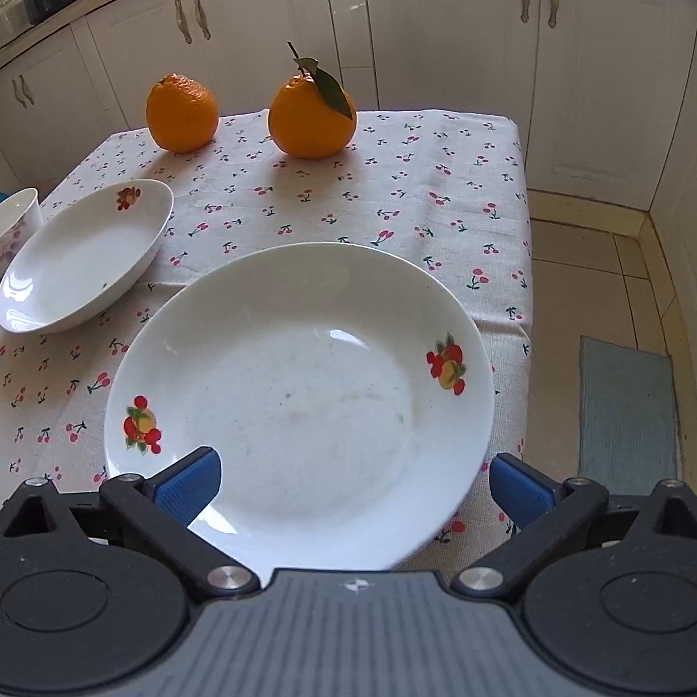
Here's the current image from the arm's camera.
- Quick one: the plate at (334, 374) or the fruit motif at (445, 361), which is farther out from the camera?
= plate
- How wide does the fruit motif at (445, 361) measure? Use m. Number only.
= 0.017
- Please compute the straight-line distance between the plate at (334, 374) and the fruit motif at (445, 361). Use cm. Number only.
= 6.1
